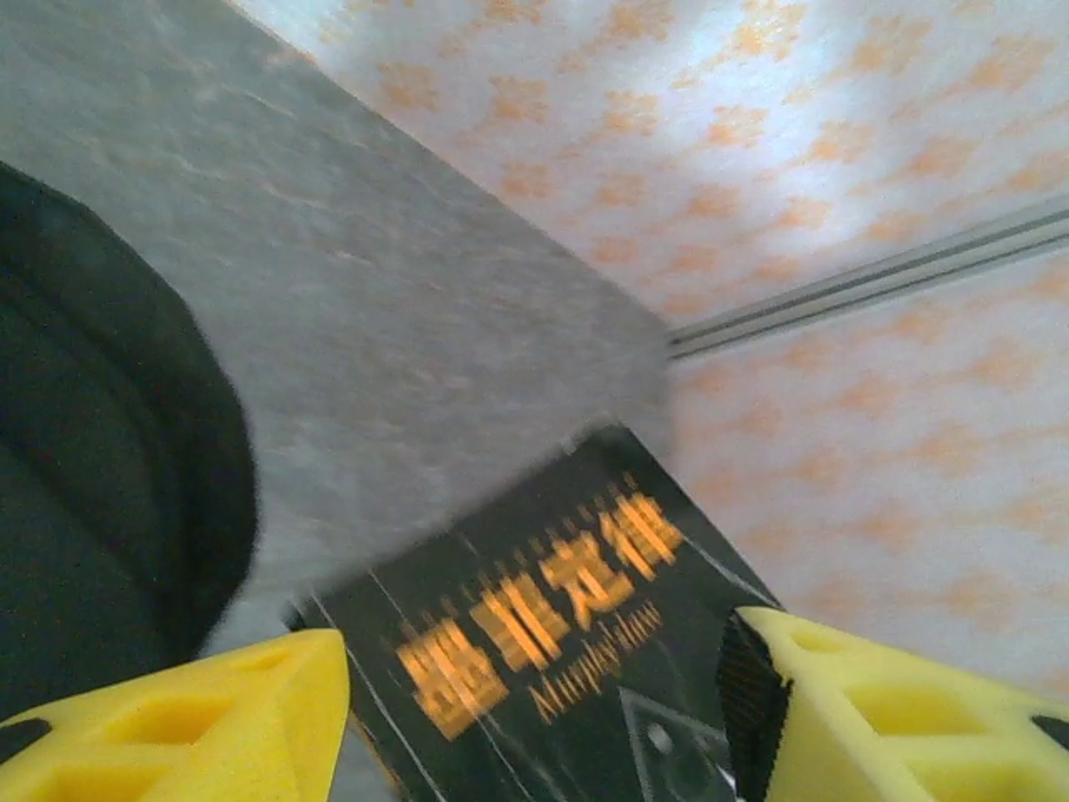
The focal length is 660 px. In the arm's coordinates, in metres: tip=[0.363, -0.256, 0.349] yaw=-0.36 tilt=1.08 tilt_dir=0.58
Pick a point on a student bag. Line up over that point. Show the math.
Student bag: at (101, 485)
Spot straight below the gripper: (81, 643)
Gap right in the picture ~ 0.002 m
Gap up in the picture ~ 0.065 m
Picture right, in the arm's axes = (cos(yaw), sin(yaw)) = (cos(-0.36), sin(-0.36)) = (0.936, -0.352)
Picture up, in the arm's axes = (-sin(yaw), cos(yaw)) = (0.352, 0.936)
Move = gap right * picture right + gap up * picture up = 0.002 * (0.936, -0.352) + 0.065 * (0.352, 0.936) = (0.025, 0.060) m
Target = tip + move = (0.363, -0.256) + (0.025, 0.060) = (0.388, -0.196) m
Length of the move = sqrt(0.025**2 + 0.060**2) = 0.065 m
Lined up before moving (within 0.02 m)? 0.065 >= 0.02, so no
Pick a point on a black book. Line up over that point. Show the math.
Black book: at (535, 652)
Spot straight below the gripper: (81, 643)
Gap right in the picture ~ 0.099 m
Gap up in the picture ~ -0.004 m
Picture right, in the arm's axes = (cos(yaw), sin(yaw)) = (cos(-0.36), sin(-0.36)) = (0.936, -0.352)
Picture up, in the arm's axes = (-sin(yaw), cos(yaw)) = (0.352, 0.936)
Move = gap right * picture right + gap up * picture up = 0.099 * (0.936, -0.352) + (-0.004) * (0.352, 0.936) = (0.091, -0.039) m
Target = tip + move = (0.363, -0.256) + (0.091, -0.039) = (0.454, -0.295) m
Length of the move = sqrt(0.091**2 + (-0.039)**2) = 0.099 m
Lined up before moving (within 0.02 m)? 0.099 >= 0.02, so no
